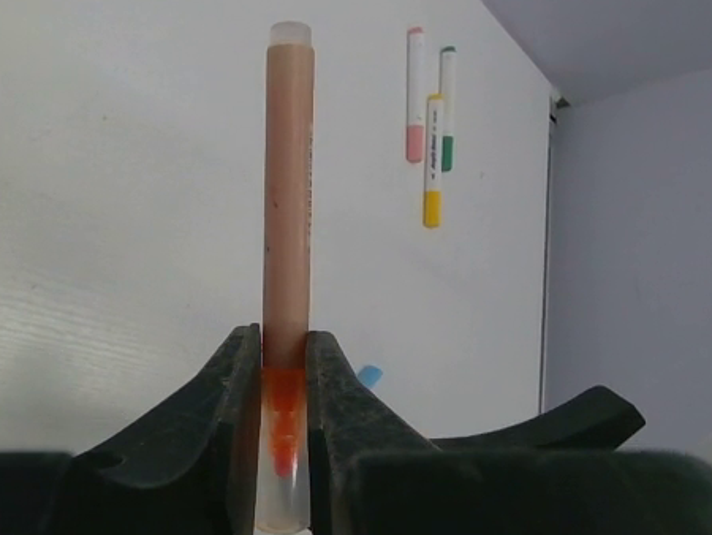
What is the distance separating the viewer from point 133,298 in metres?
0.319

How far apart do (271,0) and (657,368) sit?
1.734 ft

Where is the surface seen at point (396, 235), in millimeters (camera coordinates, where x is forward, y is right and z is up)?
(503, 32, 26)

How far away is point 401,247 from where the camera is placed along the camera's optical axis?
0.506 metres

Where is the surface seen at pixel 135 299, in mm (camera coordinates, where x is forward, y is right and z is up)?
(319, -117, -17)

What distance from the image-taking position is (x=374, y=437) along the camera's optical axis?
0.084m

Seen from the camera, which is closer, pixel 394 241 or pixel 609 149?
pixel 394 241

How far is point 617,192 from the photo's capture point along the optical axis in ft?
2.469

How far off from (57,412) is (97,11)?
0.208 meters

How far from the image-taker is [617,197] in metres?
0.751

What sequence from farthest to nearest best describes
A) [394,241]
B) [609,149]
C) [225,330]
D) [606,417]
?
1. [609,149]
2. [394,241]
3. [225,330]
4. [606,417]

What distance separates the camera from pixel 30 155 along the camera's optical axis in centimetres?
28.5

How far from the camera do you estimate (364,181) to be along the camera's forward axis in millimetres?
479

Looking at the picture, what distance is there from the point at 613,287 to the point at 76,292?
603 mm

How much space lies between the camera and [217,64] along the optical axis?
0.379 metres

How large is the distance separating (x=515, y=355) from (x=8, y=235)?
496 millimetres

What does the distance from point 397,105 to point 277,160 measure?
15.58 inches

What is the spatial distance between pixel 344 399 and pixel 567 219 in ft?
2.415

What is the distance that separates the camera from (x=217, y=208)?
367 mm

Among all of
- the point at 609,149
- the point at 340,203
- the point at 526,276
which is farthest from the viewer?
the point at 609,149

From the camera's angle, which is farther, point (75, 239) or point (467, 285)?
point (467, 285)

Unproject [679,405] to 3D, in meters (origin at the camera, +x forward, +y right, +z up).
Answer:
(0.641, 0.324, -0.139)

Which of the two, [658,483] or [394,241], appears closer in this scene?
[658,483]
